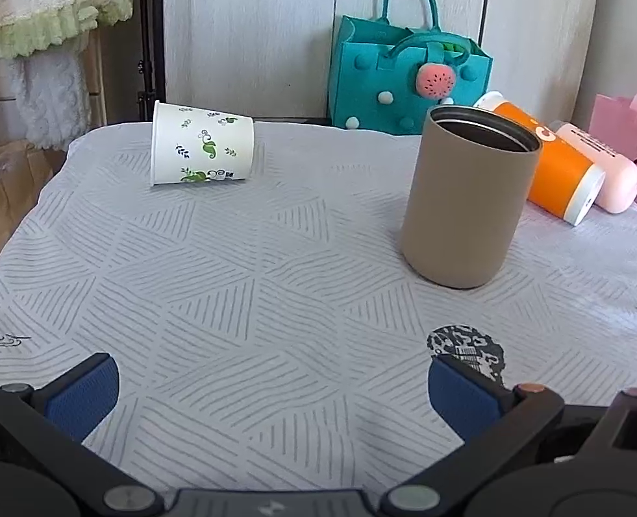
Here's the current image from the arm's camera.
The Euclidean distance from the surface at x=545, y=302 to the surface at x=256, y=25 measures 81.6cm.
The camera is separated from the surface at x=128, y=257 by 29.8cm.
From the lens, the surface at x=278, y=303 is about 28.2cm away.
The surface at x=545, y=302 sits 31.1cm from the camera.
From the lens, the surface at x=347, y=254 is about 33.0cm away.
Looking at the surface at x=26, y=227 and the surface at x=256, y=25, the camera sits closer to the surface at x=26, y=227.
